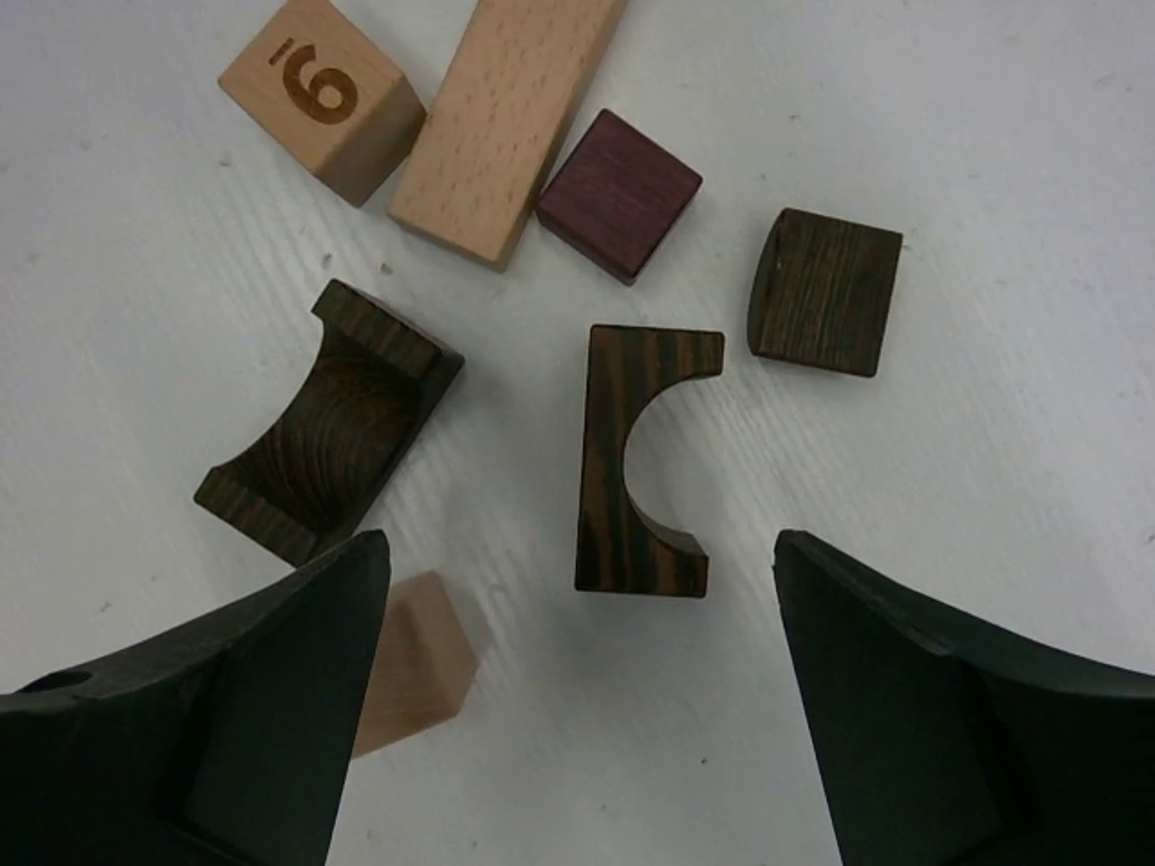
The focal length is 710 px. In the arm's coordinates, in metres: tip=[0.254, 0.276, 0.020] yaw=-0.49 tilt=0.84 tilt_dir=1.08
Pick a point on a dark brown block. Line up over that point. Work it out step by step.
Dark brown block: at (823, 284)
Going straight down, the gripper lands at: (585, 525)
Gap right in the picture ~ 0.055 m
Gap up in the picture ~ 0.054 m
Picture right, in the arm's axes = (cos(yaw), sin(yaw)) = (cos(-0.49), sin(-0.49)) = (0.882, -0.471)
Picture up, in the arm's axes = (-sin(yaw), cos(yaw)) = (0.471, 0.882)
Move = gap right * picture right + gap up * picture up = 0.055 * (0.882, -0.471) + 0.054 * (0.471, 0.882) = (0.074, 0.022) m
Goal = tip + move = (0.254, 0.276) + (0.074, 0.022) = (0.328, 0.298) m
Length of the move = sqrt(0.074**2 + 0.022**2) = 0.077 m
Already lined up (within 0.02 m)? 0.077 >= 0.02, so no
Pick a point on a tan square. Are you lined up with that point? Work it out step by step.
Tan square: at (311, 80)
Going straight down, the gripper lands at: (585, 525)
Gap right in the picture ~ -0.058 m
Gap up in the picture ~ 0.095 m
Picture right, in the arm's axes = (cos(yaw), sin(yaw)) = (cos(-0.49), sin(-0.49)) = (0.882, -0.471)
Picture up, in the arm's axes = (-sin(yaw), cos(yaw)) = (0.471, 0.882)
Move = gap right * picture right + gap up * picture up = -0.058 * (0.882, -0.471) + 0.095 * (0.471, 0.882) = (-0.006, 0.111) m
Goal = tip + move = (0.254, 0.276) + (-0.006, 0.111) = (0.248, 0.387) m
Length of the move = sqrt((-0.006)**2 + 0.111**2) = 0.111 m
Lined up (within 0.02 m)? 0.111 >= 0.02, so no
